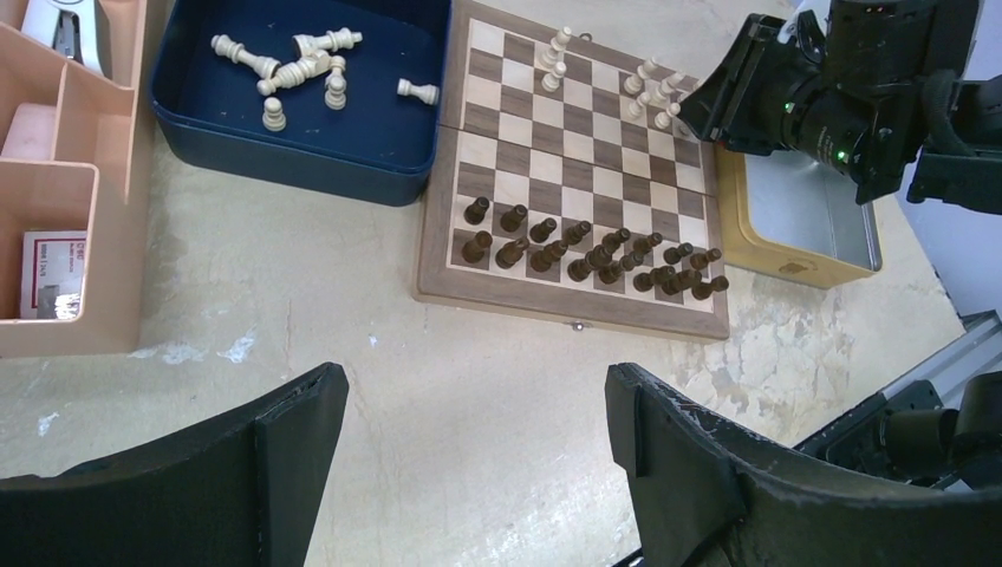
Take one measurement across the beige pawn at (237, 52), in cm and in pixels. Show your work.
Physical size ~ 5.0 cm
Opposite edges: (211, 40), (275, 71)
Size in the image = sqrt((275 - 211)**2 + (71 - 40)**2) = 71 px
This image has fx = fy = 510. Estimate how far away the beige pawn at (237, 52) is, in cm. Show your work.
Depth = focal length * physical size / size in the image = 510 * 5.0 / 71 = 35.9 cm
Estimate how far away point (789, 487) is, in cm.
6.3
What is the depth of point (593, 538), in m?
0.392
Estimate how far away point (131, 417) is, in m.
0.309
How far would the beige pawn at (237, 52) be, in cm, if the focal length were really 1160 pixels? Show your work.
Depth = focal length * physical size / size in the image = 1160 * 5.0 / 71 = 81.7 cm
